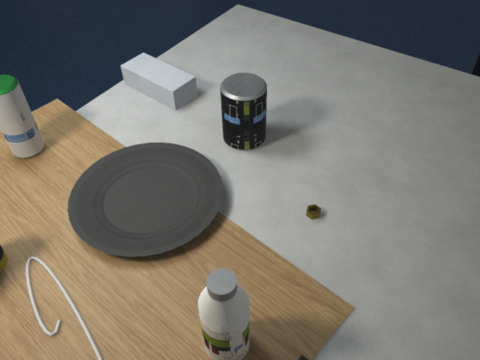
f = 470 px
The bottle at pixel (224, 316) and the can at pixel (18, 120): which one is nearer to the camera?
I'd say the bottle.
How far away from the viewer does the block at pixel (160, 81) sit?
I'd say 858 mm.
Which object lies further away from the lens, the point at (435, 89) or the point at (109, 253)?
The point at (435, 89) is further.
The point at (469, 232) is it farther from camera than the point at (302, 325)? (Y/N)
Y
The point at (112, 58) vs the point at (168, 193): is the first one farther from the camera? (Y/N)
Y
For this image, determine the depth of the point at (175, 145).
Its depth is about 771 mm.
From the block at pixel (160, 81), how far is the bottle at pixel (224, 316)?
Just about 525 mm.
